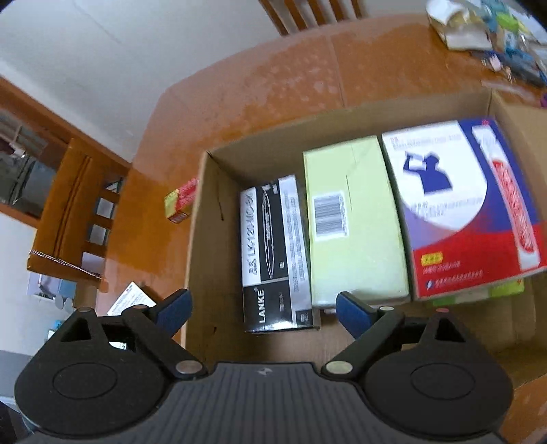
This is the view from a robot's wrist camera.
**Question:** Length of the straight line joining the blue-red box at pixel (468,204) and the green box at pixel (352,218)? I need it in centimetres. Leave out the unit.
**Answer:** 8.6

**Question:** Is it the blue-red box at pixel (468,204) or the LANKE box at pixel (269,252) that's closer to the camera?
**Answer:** blue-red box

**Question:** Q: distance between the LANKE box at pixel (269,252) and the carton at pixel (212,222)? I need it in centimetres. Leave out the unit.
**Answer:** 5.7

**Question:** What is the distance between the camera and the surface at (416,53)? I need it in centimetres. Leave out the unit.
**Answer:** 27.4

